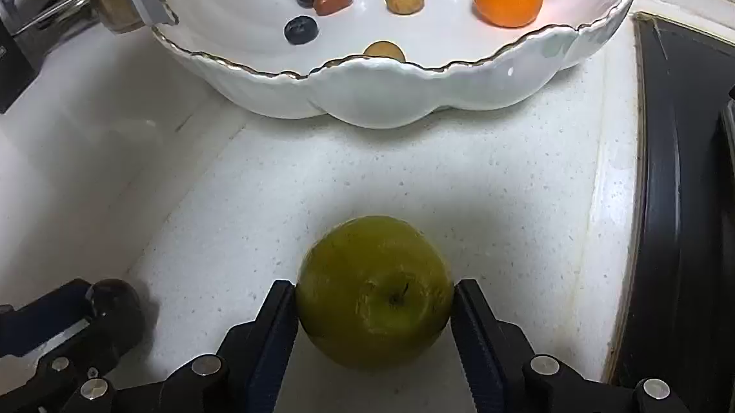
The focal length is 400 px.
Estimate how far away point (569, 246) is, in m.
0.143
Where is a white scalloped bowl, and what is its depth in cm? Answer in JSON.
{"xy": [463, 62], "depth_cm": 12.5}
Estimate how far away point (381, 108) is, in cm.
15.0
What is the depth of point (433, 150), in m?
0.185
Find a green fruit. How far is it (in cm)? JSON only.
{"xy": [373, 290], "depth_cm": 10.2}
